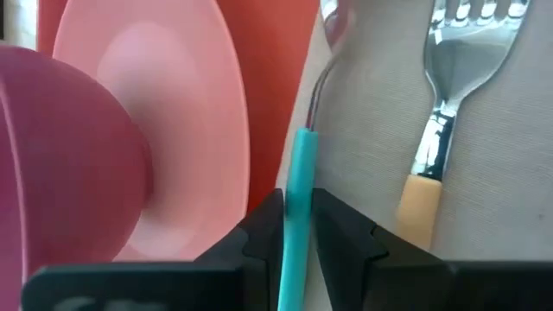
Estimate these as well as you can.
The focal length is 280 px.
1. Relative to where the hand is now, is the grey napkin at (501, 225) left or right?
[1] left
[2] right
2
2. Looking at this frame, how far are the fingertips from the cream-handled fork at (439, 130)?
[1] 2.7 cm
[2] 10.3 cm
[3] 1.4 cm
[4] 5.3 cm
4
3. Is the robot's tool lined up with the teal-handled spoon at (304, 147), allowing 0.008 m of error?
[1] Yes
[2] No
2
